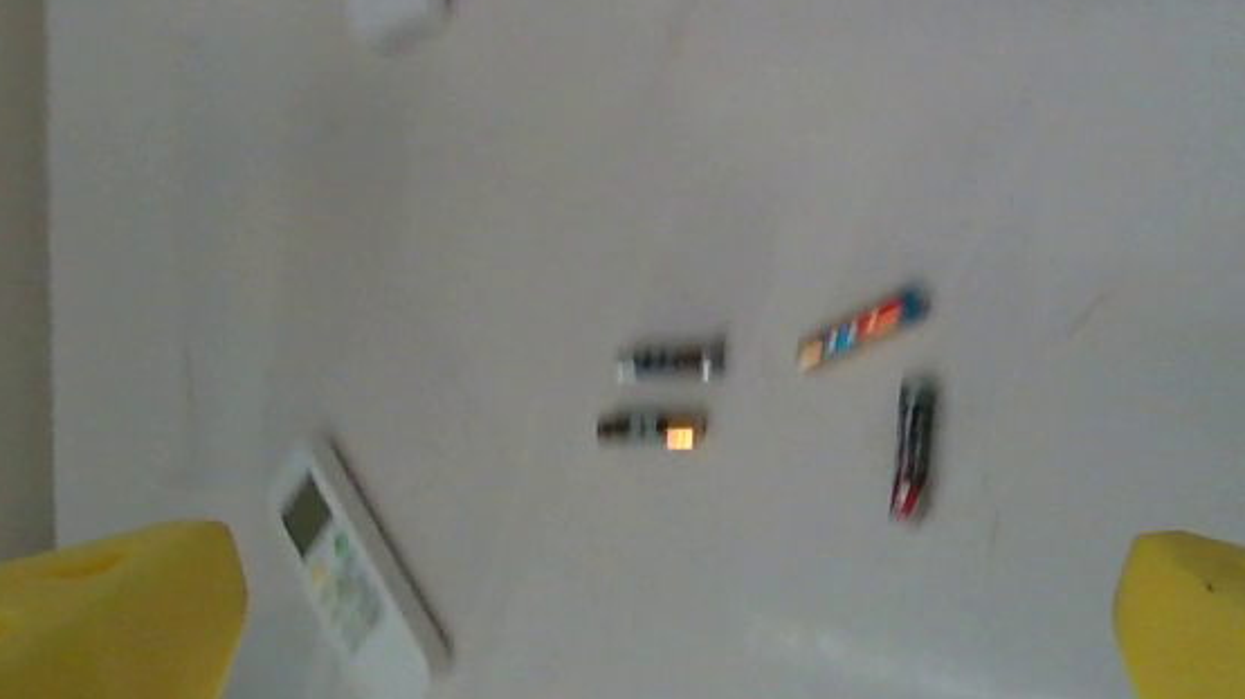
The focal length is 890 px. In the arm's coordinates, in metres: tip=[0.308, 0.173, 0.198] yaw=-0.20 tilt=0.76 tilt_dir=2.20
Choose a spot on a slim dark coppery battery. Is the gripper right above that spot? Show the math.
Slim dark coppery battery: pixel (675, 430)
Going straight down, the gripper lands at: (1053, 385)
Offset right in the image: about -0.125 m
Offset up in the image: about -0.025 m
Image right, in the arm's axes = (cos(yaw), sin(yaw)) = (cos(-0.20), sin(-0.20)) = (0.980, -0.199)
Image up, in the arm's axes = (-sin(yaw), cos(yaw)) = (0.199, 0.980)
Move = offset right * image right + offset up * image up = -0.125 * (0.980, -0.199) + (-0.025) * (0.199, 0.980) = (-0.127, 0.000) m
Goal = tip + move = (0.308, 0.173) + (-0.127, 0.000) = (0.181, 0.173) m
Distance to move = sqrt((-0.127)^2 + 0.000^2) = 0.127 m
Lined up (within 0.02 m)? 0.127 >= 0.02, so no
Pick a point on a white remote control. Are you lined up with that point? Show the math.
White remote control: pixel (374, 621)
Going straight down, the gripper lands at: (1053, 385)
Offset right in the image: about -0.290 m
Offset up in the image: about -0.130 m
Image right, in the arm's axes = (cos(yaw), sin(yaw)) = (cos(-0.20), sin(-0.20)) = (0.980, -0.199)
Image up, in the arm's axes = (-sin(yaw), cos(yaw)) = (0.199, 0.980)
Move = offset right * image right + offset up * image up = -0.290 * (0.980, -0.199) + (-0.130) * (0.199, 0.980) = (-0.310, -0.070) m
Goal = tip + move = (0.308, 0.173) + (-0.310, -0.070) = (-0.002, 0.103) m
Distance to move = sqrt((-0.310)^2 + (-0.070)^2) = 0.318 m
Lined up (within 0.02 m)? 0.318 >= 0.02, so no
